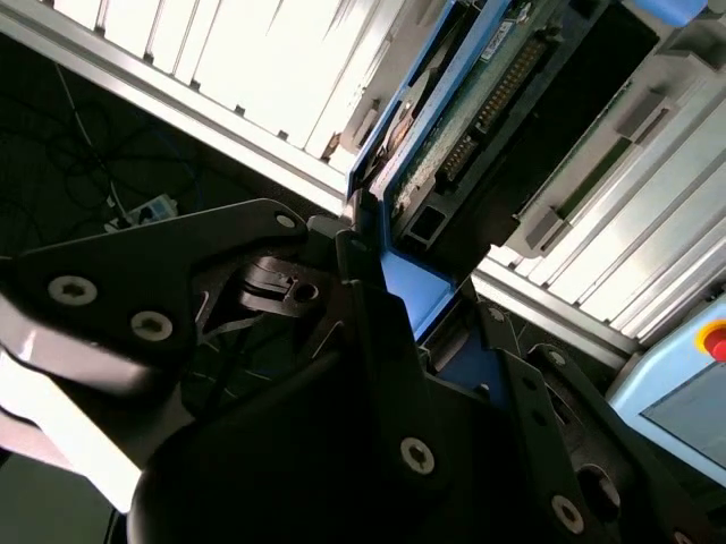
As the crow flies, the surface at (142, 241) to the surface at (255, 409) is 39 millimetres.
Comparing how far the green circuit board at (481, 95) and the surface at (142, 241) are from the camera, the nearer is the surface at (142, 241).
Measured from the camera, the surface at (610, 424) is 103 millimetres away.
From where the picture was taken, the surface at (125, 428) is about 63 millimetres away.
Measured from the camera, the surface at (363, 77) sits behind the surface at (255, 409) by 283 millimetres.
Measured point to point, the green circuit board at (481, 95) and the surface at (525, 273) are 335 millimetres apart.
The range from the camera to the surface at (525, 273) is 425 millimetres.
